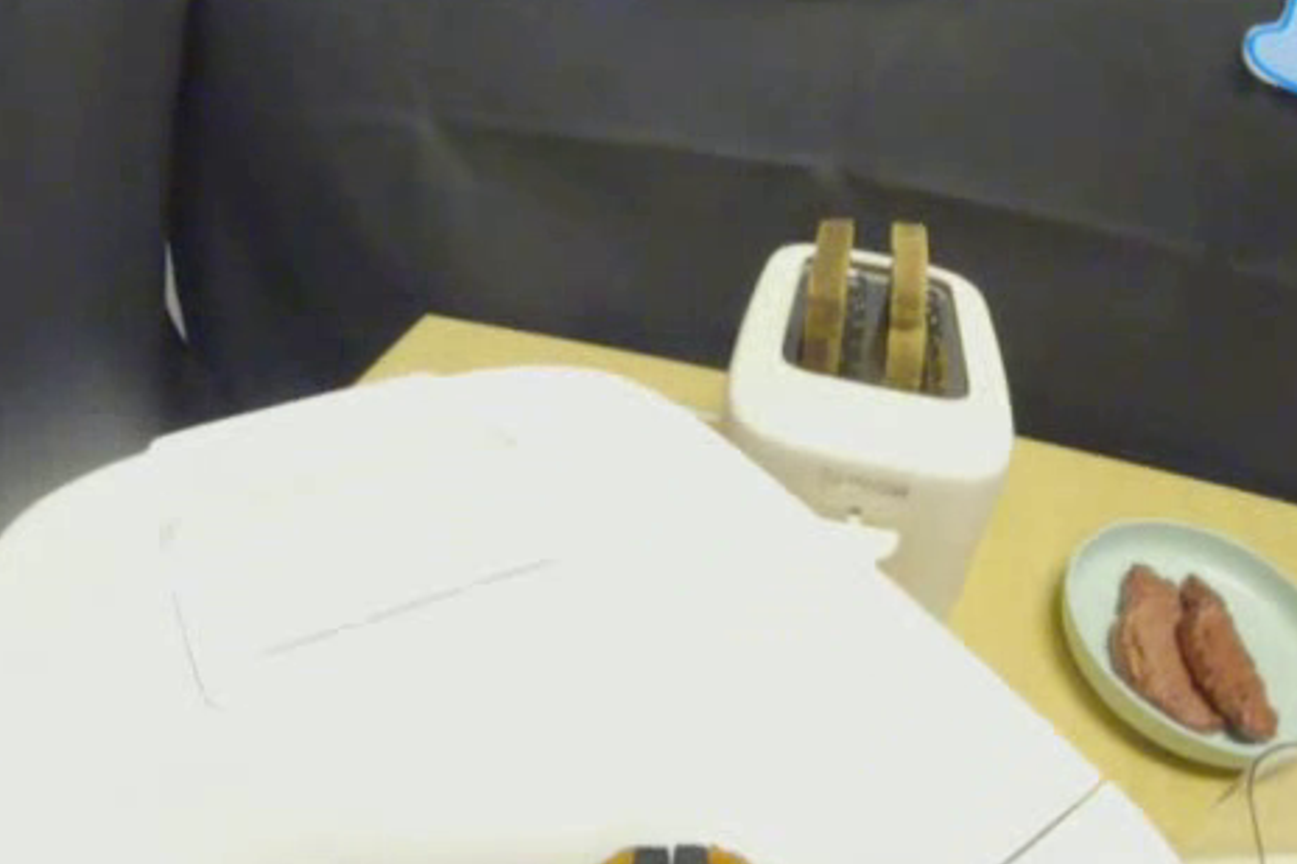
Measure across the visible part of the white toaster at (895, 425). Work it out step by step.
Real size ~ 14.2 cm
Edge pixels: (730, 364), (1005, 467)
Size in pixels = sqrt((1005 - 730)**2 + (467 - 364)**2) = 294 px
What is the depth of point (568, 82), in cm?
66.0
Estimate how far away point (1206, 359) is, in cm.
67.2
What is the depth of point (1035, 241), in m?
0.660
